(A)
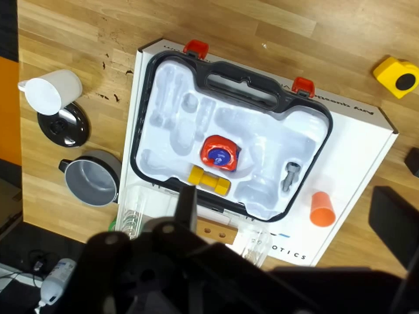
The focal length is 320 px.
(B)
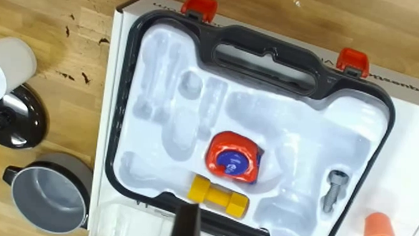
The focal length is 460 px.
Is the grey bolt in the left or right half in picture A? right
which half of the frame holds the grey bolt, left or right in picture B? right
